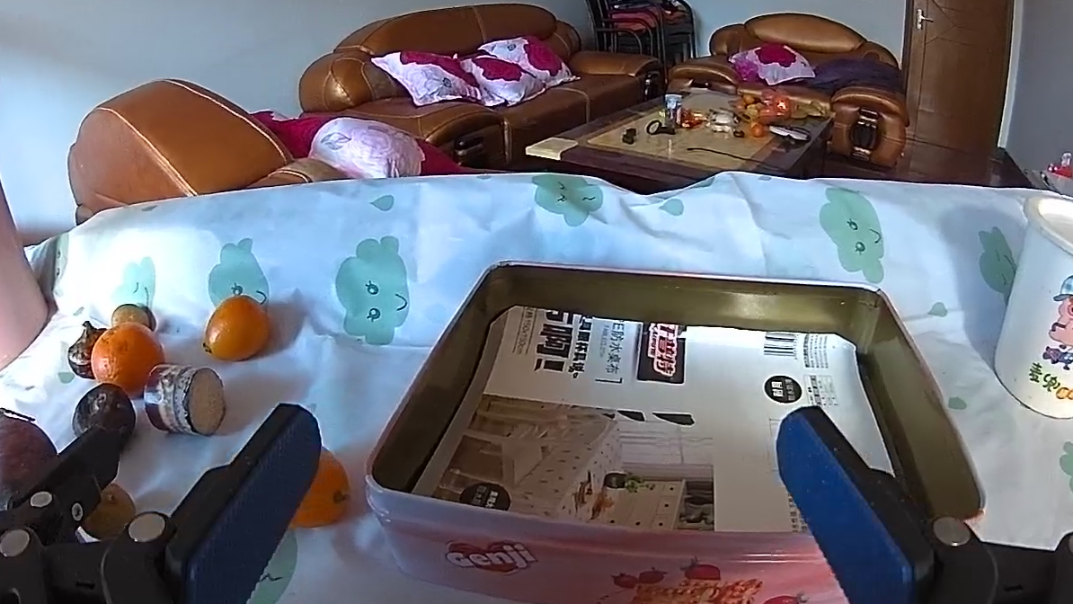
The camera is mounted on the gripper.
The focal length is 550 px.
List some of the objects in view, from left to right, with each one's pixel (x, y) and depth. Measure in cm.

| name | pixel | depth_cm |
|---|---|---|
| dark purple fruit | [79, 355] | 24.2 |
| orange fruit | [124, 356] | 22.9 |
| brown leather sofa | [162, 139] | 99.0 |
| orange fruit | [238, 327] | 27.0 |
| orange fruit | [327, 497] | 17.7 |
| brown leather sofa | [345, 79] | 232.5 |
| pink floral pillow | [359, 148] | 129.4 |
| pink floral pillow | [428, 78] | 230.4 |
| pink floral pillow | [501, 82] | 261.8 |
| pink floral pillow | [530, 54] | 299.6 |
| wooden coffee table | [616, 148] | 171.2 |
| pink floral pillow | [774, 64] | 314.7 |
| brown leather sofa | [871, 124] | 276.0 |

